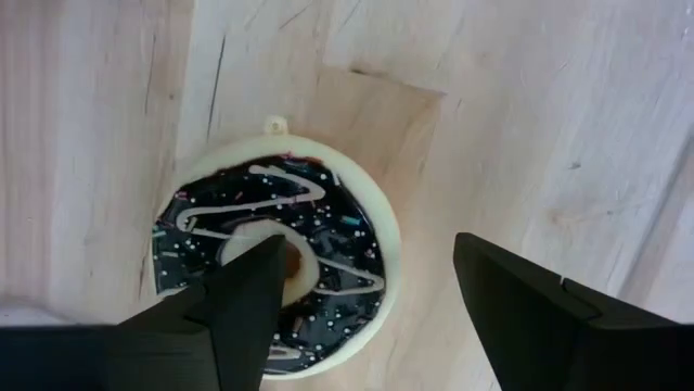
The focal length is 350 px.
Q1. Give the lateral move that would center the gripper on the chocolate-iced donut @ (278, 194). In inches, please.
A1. Left by 1.2 in

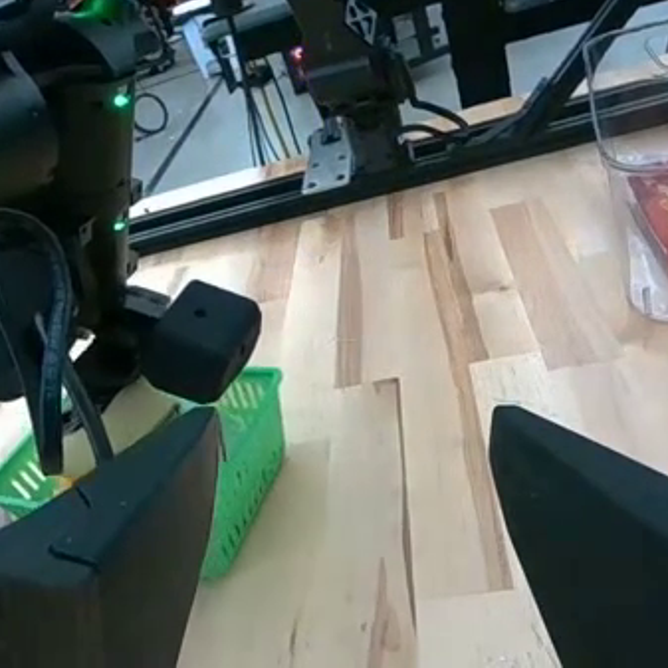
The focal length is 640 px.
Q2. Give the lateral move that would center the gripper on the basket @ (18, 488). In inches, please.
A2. Left by 6.7 in

